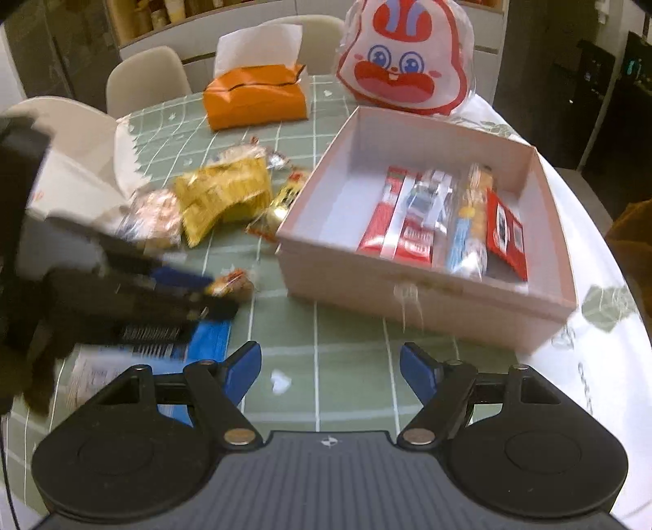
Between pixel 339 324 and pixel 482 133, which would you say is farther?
pixel 482 133

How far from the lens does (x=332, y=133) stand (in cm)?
36.9

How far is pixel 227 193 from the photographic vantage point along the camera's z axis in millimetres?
260

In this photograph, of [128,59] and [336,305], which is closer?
[336,305]

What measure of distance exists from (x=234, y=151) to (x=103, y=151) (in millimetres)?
347

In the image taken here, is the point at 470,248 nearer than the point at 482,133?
Yes

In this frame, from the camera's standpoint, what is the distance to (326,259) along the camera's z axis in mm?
182

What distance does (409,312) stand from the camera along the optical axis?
0.197m

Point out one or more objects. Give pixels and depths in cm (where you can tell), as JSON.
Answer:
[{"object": "red-and-white rabbit bag", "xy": [403, 61], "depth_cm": 33.6}, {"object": "blue-and-white leaflet", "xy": [155, 359]}, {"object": "pink box", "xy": [428, 309], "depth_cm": 18.9}, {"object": "orange tissue box", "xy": [255, 95], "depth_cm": 36.8}]

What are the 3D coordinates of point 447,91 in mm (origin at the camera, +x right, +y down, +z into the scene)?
(169, -256, 345)

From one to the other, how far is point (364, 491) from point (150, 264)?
198 millimetres

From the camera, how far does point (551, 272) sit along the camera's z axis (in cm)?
17.9

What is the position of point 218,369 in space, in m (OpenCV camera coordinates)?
(-0.036, 0.032, 0.094)

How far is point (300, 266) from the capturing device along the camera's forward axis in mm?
194

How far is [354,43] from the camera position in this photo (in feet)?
1.160

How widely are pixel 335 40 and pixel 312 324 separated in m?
0.906

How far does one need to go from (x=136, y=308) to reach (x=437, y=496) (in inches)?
5.71

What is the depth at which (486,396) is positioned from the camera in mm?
79
